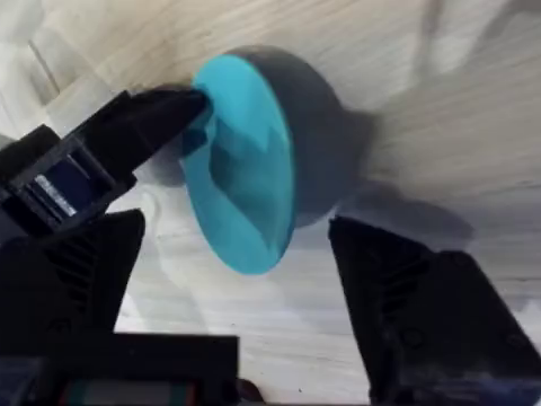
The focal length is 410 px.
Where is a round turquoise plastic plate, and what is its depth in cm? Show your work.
Location: (238, 164)
Edge pixels: (238, 56), (238, 271)
Apparent span = 271 - 56 = 215 px
Actual span ≈ 11.4 cm
Depth = focal length * actual span / apparent span = 410 * 11.4 / 215 = 21.7 cm
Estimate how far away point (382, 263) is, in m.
0.143
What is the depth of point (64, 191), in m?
0.197
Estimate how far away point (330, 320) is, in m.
0.272
